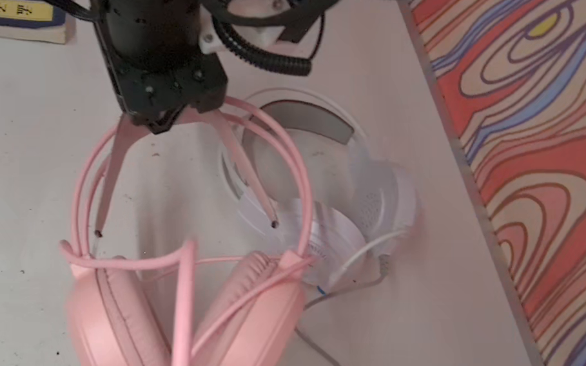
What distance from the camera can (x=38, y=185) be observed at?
0.40m

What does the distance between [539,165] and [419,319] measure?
0.24 meters

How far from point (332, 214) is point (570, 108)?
13.38 inches

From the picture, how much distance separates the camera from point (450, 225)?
2.004 ft

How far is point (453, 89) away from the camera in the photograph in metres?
0.72

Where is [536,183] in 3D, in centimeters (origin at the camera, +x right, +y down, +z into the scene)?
(28.0, 0.4, 62.1)

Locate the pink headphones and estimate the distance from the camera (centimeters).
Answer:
(117,337), 22.4 centimeters

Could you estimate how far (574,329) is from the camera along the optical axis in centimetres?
58.2

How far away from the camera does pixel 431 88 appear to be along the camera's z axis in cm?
72.3

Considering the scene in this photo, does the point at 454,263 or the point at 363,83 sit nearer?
the point at 454,263

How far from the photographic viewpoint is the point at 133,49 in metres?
0.24

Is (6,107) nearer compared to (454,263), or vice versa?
(6,107)

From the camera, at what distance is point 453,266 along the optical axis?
584 mm

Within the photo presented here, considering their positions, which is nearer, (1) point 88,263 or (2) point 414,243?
(1) point 88,263

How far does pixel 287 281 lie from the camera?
0.900ft

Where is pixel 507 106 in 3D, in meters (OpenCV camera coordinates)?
(0.260, -0.088, 0.655)

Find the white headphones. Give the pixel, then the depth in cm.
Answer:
(375, 188), 49.3 cm

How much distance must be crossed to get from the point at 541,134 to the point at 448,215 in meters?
0.14

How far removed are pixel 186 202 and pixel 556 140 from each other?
1.437 ft

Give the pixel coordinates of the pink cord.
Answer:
(183,337)
